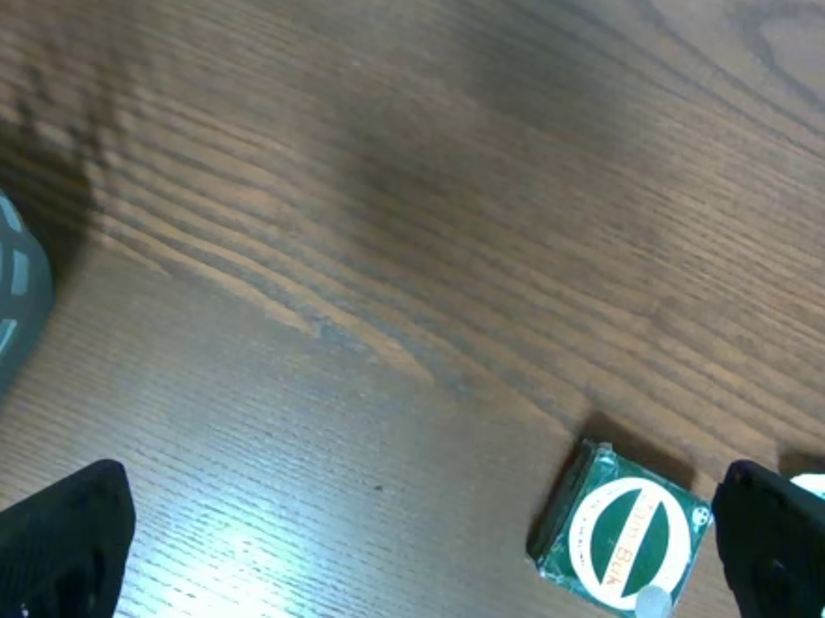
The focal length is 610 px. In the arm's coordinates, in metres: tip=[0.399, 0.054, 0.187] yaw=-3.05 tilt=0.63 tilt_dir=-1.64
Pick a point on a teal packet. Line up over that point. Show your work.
Teal packet: at (624, 523)
Going straight down, the gripper lands at: (366, 420)
Error right in the picture: about 0.115 m
Error up in the picture: about -0.043 m
Picture right, in the arm's axes = (cos(yaw), sin(yaw)) = (cos(-3.05), sin(-3.05)) = (-0.996, -0.091)
Picture up, in the arm's axes = (-sin(yaw), cos(yaw)) = (0.091, -0.996)
Move = error right * picture right + error up * picture up = 0.115 * (-0.996, -0.091) + (-0.043) * (0.091, -0.996) = (-0.118, 0.032) m
Goal = tip + move = (0.399, 0.054) + (-0.118, 0.032) = (0.281, 0.086) m
Distance to move = sqrt((-0.118)^2 + 0.032^2) = 0.122 m
Already lined up (within 0.02 m)? 0.122 >= 0.02, so no
